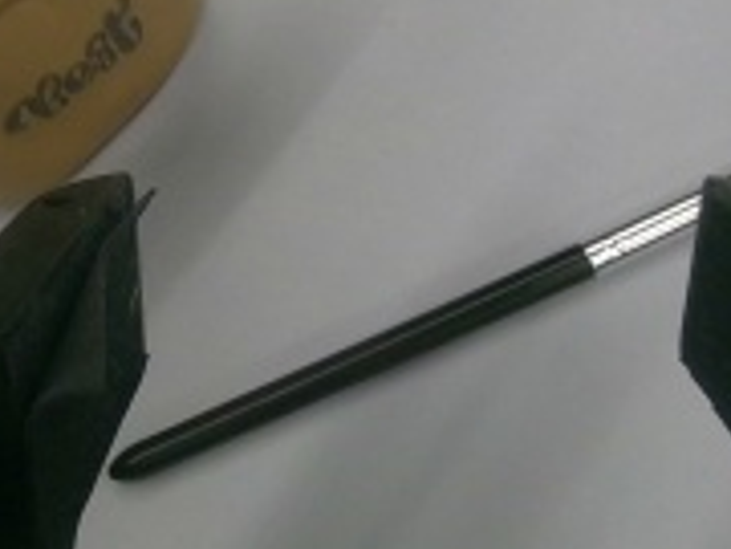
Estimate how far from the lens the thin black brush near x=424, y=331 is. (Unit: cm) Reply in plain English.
In this image, the depth of the thin black brush near x=424, y=331 is roughly 17.5 centimetres.
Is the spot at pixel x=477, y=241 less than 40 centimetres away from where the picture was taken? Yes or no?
yes
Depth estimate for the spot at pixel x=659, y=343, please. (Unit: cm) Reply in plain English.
The camera is separated from the spot at pixel x=659, y=343 by 17.4 centimetres.
